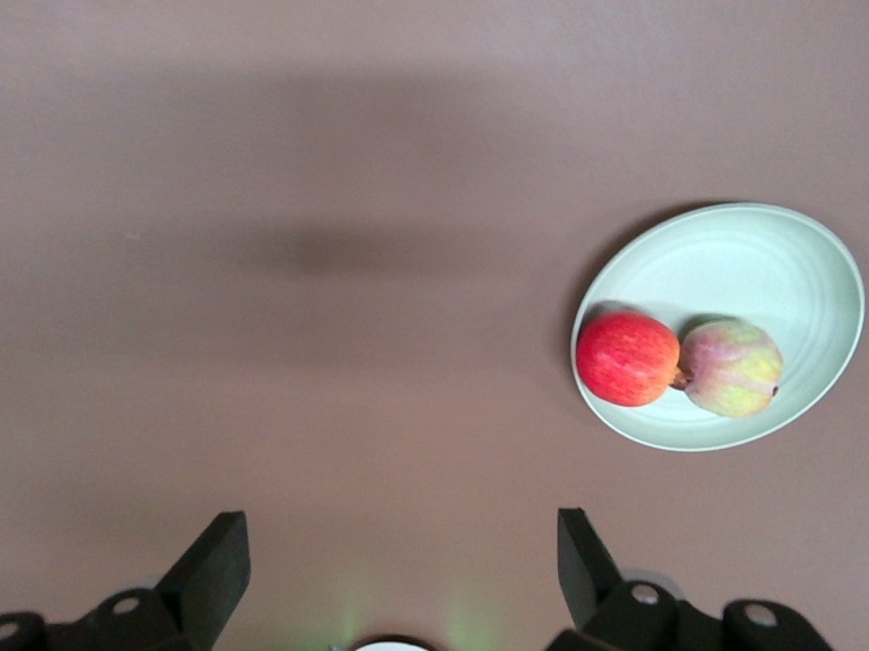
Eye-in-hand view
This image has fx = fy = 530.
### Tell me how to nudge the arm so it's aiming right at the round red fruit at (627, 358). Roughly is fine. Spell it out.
Right by sixteen centimetres, up by one centimetre.

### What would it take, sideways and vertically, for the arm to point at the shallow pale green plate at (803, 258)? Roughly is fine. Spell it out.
Right by thirty centimetres, up by nine centimetres.

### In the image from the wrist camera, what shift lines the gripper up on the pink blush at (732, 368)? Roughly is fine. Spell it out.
Right by twenty-three centimetres, up by zero centimetres.

